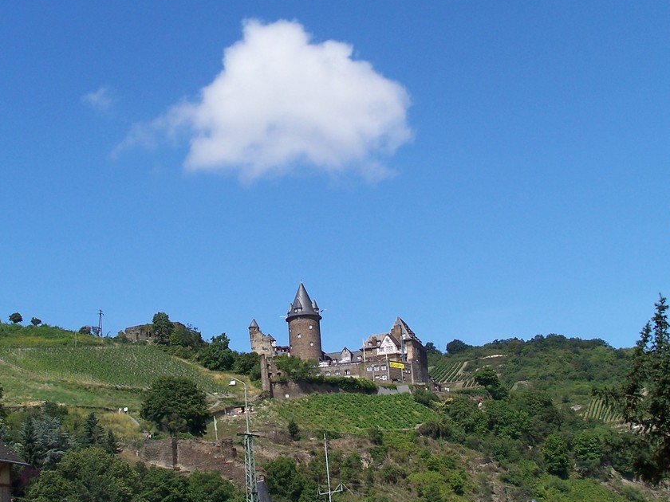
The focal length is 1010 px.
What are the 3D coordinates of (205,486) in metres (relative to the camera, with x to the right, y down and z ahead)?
(-8.40, 15.27, 64.97)

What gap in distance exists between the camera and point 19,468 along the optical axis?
47.2 meters

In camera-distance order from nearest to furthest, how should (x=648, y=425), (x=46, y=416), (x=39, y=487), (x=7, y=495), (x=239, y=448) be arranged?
(x=648, y=425)
(x=7, y=495)
(x=39, y=487)
(x=46, y=416)
(x=239, y=448)

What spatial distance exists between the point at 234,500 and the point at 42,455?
13.1 meters

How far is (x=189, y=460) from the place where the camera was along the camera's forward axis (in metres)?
75.2

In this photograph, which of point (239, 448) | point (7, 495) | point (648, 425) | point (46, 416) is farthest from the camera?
point (239, 448)

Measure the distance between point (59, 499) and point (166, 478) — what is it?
1796 centimetres

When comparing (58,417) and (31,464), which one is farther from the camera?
(58,417)

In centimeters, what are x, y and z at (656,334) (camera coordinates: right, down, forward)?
(559, 145, 1766)

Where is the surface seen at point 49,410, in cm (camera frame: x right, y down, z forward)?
(-2073, 1163, 7269)

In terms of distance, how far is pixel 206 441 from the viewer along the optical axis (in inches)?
3076

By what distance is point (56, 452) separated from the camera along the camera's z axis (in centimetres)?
5449

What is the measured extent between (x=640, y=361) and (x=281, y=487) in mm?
58185

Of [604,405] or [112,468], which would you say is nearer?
[604,405]

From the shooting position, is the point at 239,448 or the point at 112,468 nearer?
the point at 112,468

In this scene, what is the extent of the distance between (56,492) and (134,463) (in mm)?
24510

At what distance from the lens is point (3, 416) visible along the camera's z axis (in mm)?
60473

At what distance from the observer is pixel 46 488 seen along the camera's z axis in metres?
46.6

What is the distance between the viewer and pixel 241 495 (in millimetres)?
65766

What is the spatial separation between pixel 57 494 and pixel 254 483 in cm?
1108

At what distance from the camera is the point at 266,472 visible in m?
74.1

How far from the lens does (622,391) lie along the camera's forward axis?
56.6 ft

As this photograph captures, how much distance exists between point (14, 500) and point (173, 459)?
29483 millimetres
